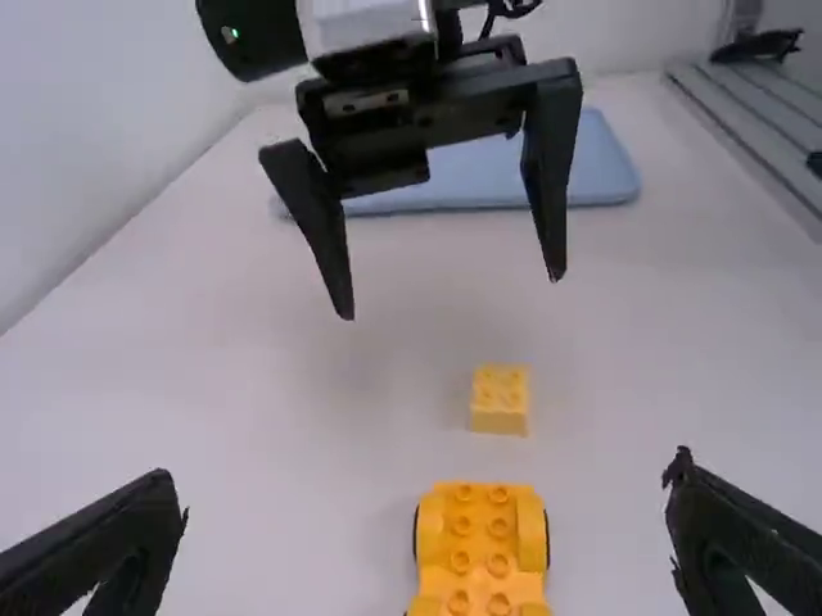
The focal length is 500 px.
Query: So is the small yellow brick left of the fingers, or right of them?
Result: Right
